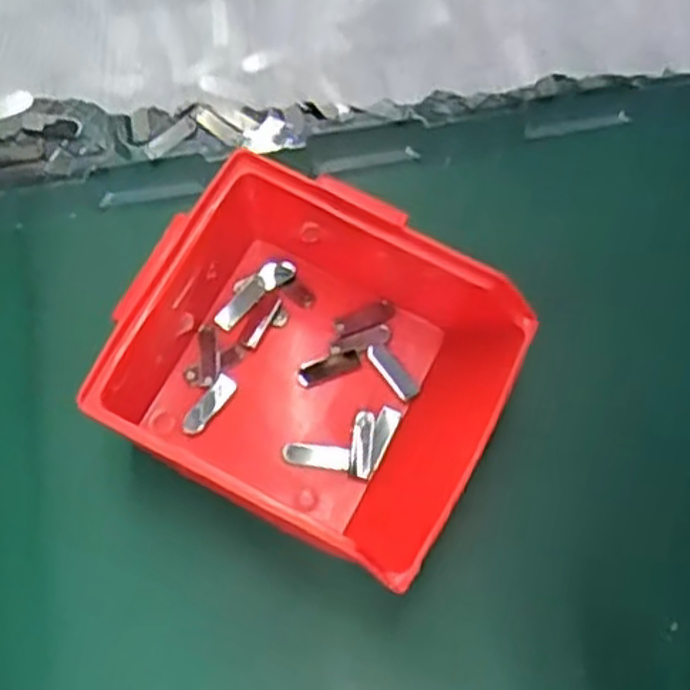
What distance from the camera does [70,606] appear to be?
346 mm

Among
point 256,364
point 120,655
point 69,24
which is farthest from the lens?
point 69,24

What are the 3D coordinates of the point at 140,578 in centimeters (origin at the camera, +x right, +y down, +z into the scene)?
(-8.4, 9.5, 34.9)

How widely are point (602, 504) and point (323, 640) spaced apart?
128 mm

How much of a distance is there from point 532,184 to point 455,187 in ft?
0.122

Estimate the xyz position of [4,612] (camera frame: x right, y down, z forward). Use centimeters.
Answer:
(-13.7, 10.8, 34.1)

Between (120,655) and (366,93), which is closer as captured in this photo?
(120,655)

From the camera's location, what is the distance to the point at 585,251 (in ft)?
1.429

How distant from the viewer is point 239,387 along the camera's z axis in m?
0.375

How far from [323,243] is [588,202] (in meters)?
0.134

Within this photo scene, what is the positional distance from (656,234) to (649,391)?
0.080 meters

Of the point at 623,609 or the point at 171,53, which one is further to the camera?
the point at 171,53

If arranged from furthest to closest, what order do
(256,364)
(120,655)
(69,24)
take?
(69,24) → (256,364) → (120,655)

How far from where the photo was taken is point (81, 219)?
0.412 meters

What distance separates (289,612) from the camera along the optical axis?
0.347m

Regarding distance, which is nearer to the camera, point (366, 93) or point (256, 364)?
point (256, 364)

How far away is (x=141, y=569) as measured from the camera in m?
0.350

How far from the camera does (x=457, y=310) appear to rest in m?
0.362

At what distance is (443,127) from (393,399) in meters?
0.130

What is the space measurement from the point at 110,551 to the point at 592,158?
0.937 ft

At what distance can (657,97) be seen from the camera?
0.408 meters

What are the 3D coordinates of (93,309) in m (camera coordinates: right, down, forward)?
(-0.121, -0.017, 0.412)

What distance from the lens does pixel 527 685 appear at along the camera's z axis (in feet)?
1.123
